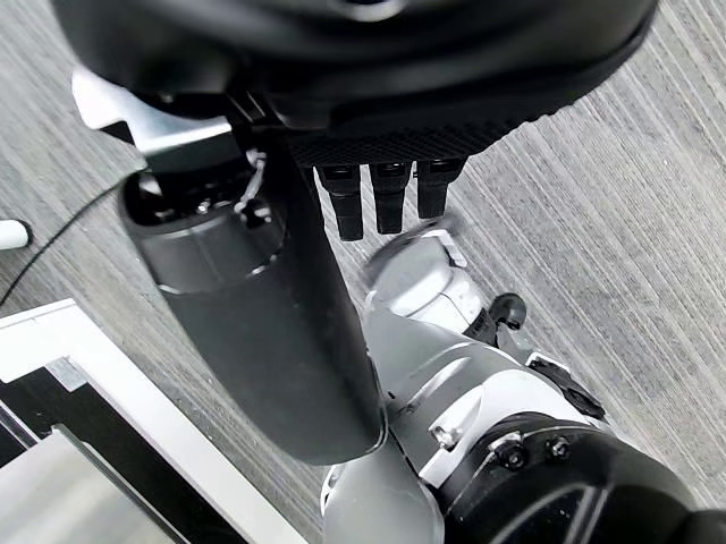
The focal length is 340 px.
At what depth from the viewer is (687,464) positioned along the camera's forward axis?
68.2cm

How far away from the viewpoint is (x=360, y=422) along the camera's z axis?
9.2cm

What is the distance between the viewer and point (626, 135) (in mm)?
583

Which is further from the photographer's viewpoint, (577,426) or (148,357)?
(148,357)

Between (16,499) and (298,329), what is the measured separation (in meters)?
0.428

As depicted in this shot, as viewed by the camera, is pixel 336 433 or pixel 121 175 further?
pixel 121 175

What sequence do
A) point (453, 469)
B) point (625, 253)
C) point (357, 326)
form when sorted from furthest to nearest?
point (625, 253) > point (453, 469) > point (357, 326)

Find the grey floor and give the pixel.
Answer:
(613, 227)

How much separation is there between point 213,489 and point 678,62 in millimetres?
1147

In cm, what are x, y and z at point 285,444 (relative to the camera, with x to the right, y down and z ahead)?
(-2.0, 4.3, 9.2)

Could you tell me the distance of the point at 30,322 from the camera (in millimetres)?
640

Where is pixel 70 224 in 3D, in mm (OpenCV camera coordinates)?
(-610, -121, 729)

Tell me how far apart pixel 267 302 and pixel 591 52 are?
0.214 ft

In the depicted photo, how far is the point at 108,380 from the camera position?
684 millimetres

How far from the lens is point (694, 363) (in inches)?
25.32

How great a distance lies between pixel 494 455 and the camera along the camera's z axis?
109 mm

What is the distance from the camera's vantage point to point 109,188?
2.290ft

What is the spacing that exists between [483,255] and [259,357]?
0.629m
